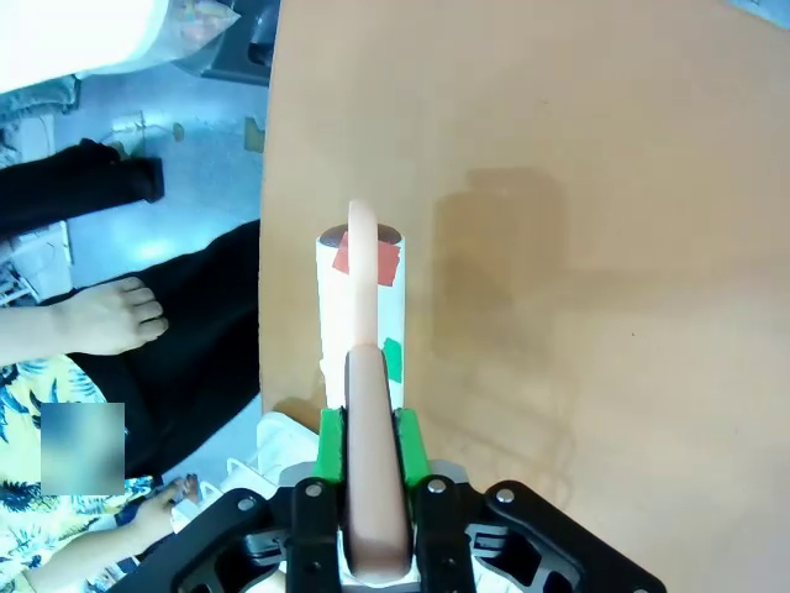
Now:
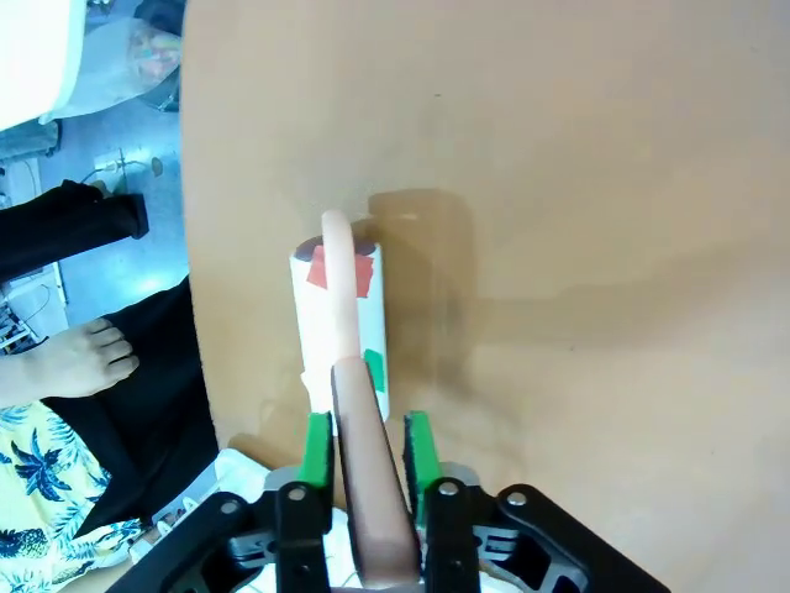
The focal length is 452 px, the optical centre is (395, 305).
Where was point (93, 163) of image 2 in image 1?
[111, 124]
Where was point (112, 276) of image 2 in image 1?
[121, 238]
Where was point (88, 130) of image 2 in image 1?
[109, 90]
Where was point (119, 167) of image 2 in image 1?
[138, 130]
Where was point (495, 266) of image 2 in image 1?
[576, 244]
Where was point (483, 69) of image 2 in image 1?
[587, 73]
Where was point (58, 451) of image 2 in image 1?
[77, 403]
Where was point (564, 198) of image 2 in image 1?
[643, 191]
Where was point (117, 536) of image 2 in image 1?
[127, 494]
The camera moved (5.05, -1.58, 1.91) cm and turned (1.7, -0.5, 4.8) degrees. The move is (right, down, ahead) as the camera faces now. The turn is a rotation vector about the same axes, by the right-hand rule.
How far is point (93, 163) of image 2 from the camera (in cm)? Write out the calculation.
Match in image 1: (111, 124)
Lens distortion: too large to triangulate
Estimated depth ≈ 181.6 cm
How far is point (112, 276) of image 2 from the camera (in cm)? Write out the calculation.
Match in image 1: (121, 238)
Lens distortion: too large to triangulate
Estimated depth ≈ 209.5 cm
